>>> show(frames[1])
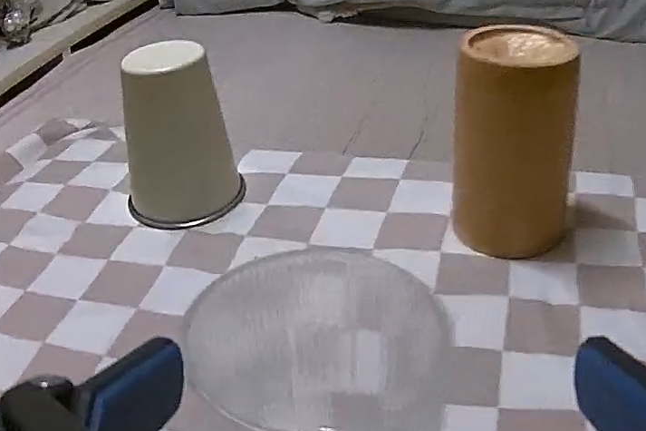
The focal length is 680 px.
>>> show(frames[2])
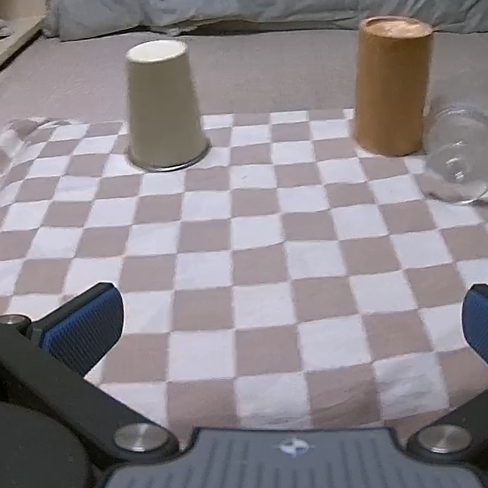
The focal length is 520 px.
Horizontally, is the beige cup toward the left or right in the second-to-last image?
Left.
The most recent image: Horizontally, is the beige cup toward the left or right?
Left.
